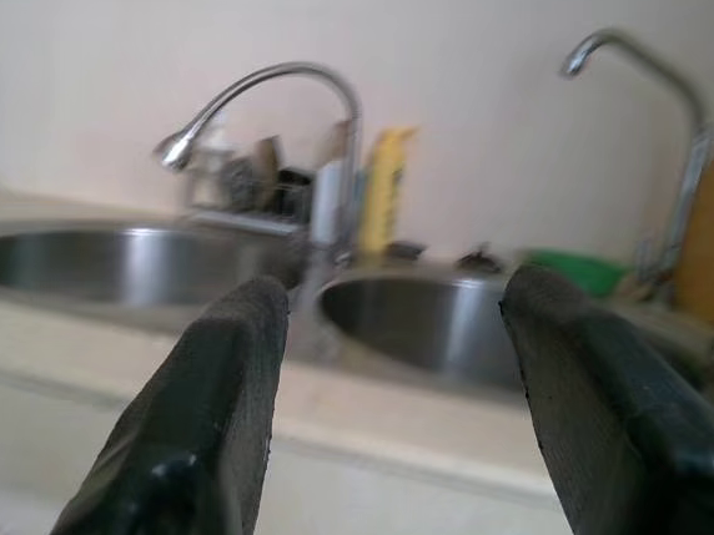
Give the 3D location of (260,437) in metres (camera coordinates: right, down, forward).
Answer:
(-0.014, 0.025, 0.073)

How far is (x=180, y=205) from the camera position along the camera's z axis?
86.3cm

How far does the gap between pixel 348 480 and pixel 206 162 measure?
0.638 meters

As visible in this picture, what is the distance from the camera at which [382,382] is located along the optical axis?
0.325 metres

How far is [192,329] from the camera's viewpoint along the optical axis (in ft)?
0.239

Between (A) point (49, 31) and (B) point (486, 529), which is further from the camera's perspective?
(A) point (49, 31)

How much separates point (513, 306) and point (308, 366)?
0.252 metres

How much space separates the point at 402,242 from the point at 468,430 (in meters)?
0.531

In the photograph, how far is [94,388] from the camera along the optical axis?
28.7 cm

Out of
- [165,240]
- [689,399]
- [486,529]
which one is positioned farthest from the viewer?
[165,240]

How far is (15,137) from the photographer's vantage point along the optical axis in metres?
0.890

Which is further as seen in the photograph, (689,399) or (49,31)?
(49,31)

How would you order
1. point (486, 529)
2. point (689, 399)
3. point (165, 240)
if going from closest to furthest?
point (689, 399) < point (486, 529) < point (165, 240)

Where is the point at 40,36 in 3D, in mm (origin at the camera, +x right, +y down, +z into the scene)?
(-552, -402, 848)

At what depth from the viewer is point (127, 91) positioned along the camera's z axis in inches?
33.04

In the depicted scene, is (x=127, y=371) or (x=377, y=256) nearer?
(x=127, y=371)

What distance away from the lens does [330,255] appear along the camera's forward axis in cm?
72.5

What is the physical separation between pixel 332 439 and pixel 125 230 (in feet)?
1.869

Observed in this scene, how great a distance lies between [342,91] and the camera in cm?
66.9

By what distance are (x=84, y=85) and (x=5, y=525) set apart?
0.764 m

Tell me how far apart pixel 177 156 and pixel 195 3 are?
368 millimetres

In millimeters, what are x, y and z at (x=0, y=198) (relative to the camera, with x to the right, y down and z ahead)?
(-601, -116, 825)

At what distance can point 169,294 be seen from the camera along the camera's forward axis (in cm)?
73.7
